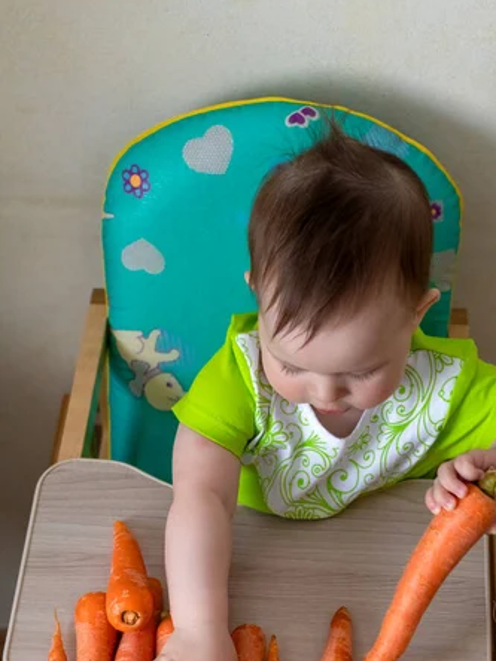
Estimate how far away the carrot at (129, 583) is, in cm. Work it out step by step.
Edge pixels: (123, 522), (122, 632)
Real size ≈ 9.7 cm
Size in the image = √((123 − 122)² + (632 − 522)²) = 110 px
Focal length ≈ 1050 px
Depth = focal length × real size / size in the image = 1050 × 9.7 / 110 = 92.6 cm
